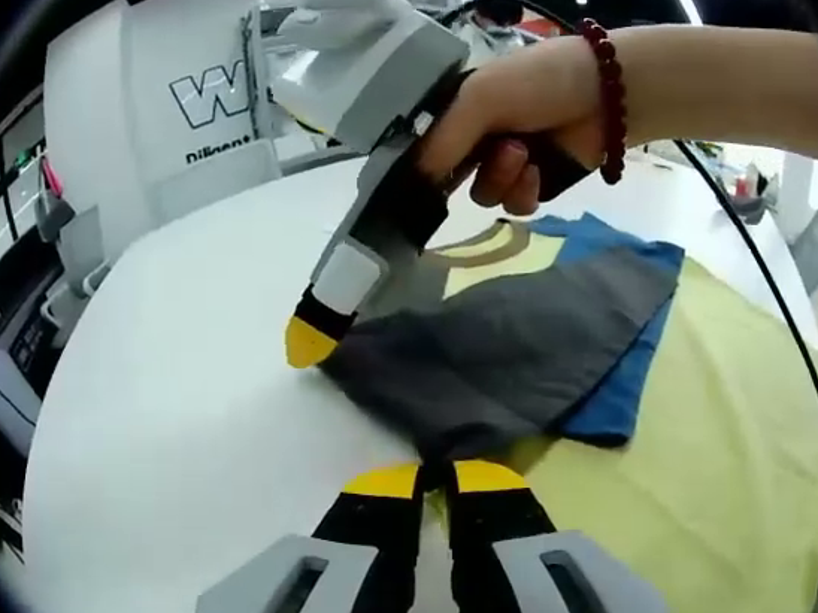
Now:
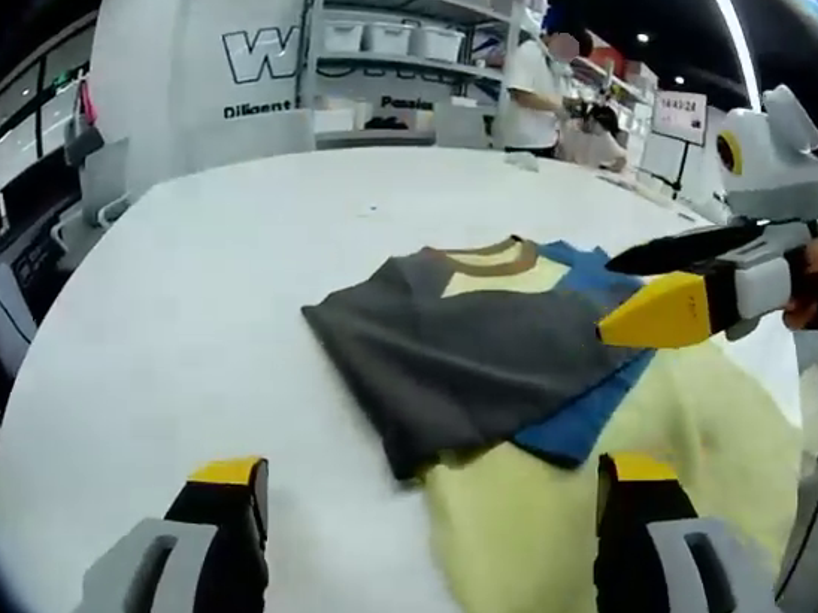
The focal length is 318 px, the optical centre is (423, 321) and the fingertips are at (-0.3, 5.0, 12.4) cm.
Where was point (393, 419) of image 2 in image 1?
[428, 430]
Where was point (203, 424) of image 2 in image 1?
[227, 477]
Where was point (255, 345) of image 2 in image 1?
[264, 386]
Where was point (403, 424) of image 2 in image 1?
[440, 433]
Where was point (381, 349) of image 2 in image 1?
[397, 364]
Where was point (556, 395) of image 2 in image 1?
[588, 371]
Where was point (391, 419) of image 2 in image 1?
[426, 431]
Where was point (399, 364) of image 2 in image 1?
[420, 374]
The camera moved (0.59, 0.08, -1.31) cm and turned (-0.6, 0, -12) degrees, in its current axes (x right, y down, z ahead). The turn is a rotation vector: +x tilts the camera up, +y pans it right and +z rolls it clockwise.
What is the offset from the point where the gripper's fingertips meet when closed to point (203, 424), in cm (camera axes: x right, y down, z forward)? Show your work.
In image 1: (227, 477)
Lens distortion: too large to triangulate
Depth ≈ 14.2 cm
Right of the camera ≈ -12.5 cm
Down from the camera ≈ 5.9 cm
From the fingertips = (right, down, depth) − fingertips = (-12.5, 5.9, 14.2) − (-0.3, 5.0, 12.4) = (-12.2, 0.9, 1.8) cm
Between the fingers? no
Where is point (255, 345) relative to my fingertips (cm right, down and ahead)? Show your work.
In image 1: (264, 386)
Lens distortion: too large to triangulate
Depth ≈ 19.6 cm
Right of the camera ≈ -11.5 cm
Down from the camera ≈ 1.7 cm
From the fingertips = (right, down, depth) − fingertips = (-11.5, 1.7, 19.6) − (-0.3, 5.0, 12.4) = (-11.2, -3.3, 7.2) cm
Between the fingers? no
